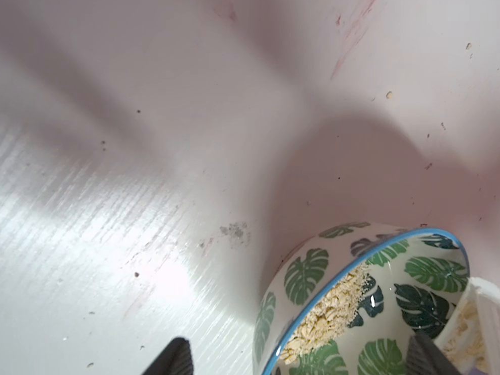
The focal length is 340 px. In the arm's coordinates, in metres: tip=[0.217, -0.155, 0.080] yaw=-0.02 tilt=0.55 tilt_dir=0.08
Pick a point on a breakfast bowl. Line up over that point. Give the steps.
Breakfast bowl: pixel (303, 279)
Spot straight below the gripper: (217, 223)
Offset right in the picture ~ 0.020 m
Offset up in the picture ~ -0.009 m
Picture right, in the arm's axes = (cos(yaw), sin(yaw)) = (cos(-0.02), sin(-0.02)) = (1.000, -0.020)
Picture up, in the arm's axes = (-sin(yaw), cos(yaw)) = (0.020, 1.000)
Move = offset right * picture right + offset up * picture up = 0.020 * (1.000, -0.020) + (-0.009) * (0.020, 1.000) = (0.020, -0.009) m
Goal = tip + move = (0.217, -0.155) + (0.020, -0.009) = (0.237, -0.164) m
Distance to move = sqrt(0.020**2 + (-0.009)**2) = 0.022 m
Lined up already (within 0.02 m)? 0.022 >= 0.02, so no
